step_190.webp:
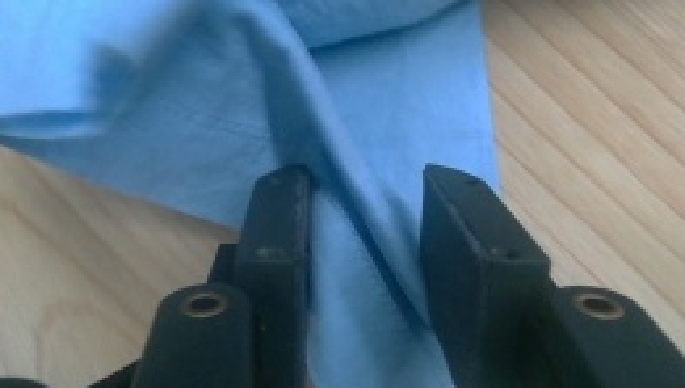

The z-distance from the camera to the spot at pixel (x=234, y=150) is 99 mm.
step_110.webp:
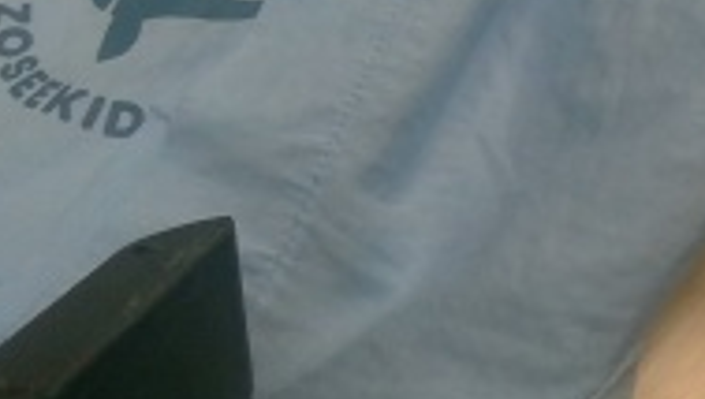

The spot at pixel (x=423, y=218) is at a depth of 98 mm.
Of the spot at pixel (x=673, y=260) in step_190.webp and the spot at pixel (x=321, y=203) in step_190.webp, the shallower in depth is the spot at pixel (x=321, y=203) in step_190.webp.
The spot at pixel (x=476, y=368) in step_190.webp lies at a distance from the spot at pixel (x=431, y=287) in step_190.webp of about 18 mm.
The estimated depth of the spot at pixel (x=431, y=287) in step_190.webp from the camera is 90 mm.
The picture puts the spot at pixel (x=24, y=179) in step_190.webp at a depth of 114 mm.
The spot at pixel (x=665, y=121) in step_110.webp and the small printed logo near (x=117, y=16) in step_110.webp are 83 mm apart.
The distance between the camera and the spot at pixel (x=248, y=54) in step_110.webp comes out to 114 mm.
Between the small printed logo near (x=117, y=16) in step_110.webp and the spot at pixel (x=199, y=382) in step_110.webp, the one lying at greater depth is the small printed logo near (x=117, y=16) in step_110.webp.
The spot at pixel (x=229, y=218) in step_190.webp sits 97 mm from the camera.
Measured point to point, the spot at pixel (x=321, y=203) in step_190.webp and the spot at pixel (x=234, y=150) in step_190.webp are 18 mm apart.
